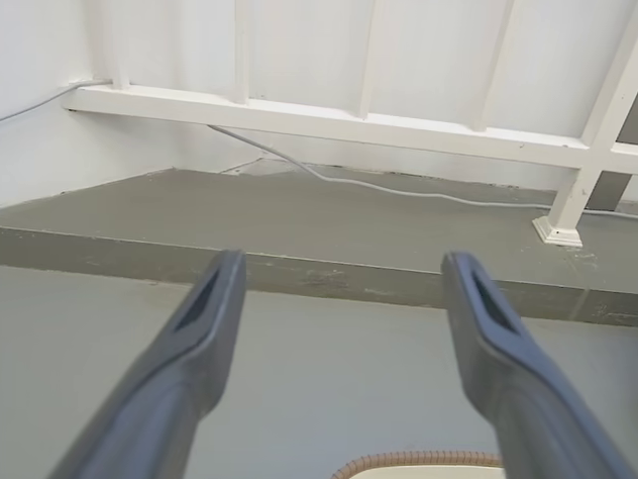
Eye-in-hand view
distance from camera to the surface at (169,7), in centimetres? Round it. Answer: ~83cm
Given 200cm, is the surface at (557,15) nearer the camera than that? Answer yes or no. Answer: Yes
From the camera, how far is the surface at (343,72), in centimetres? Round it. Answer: ~101cm
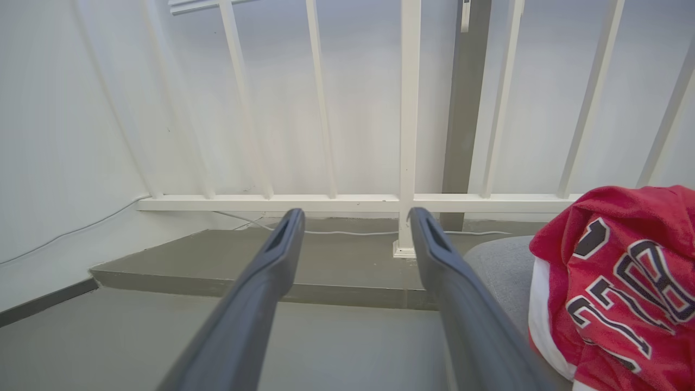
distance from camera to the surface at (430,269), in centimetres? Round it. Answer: ~8cm
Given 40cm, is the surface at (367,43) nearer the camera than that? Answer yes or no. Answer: No
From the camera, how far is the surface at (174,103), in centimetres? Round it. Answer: ~72cm
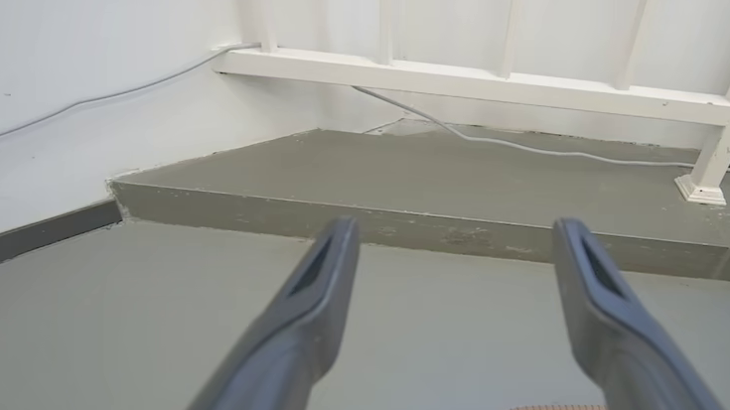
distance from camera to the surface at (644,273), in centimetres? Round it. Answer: ~76cm
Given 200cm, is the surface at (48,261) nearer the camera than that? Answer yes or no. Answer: Yes
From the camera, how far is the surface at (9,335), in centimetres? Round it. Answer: ~71cm
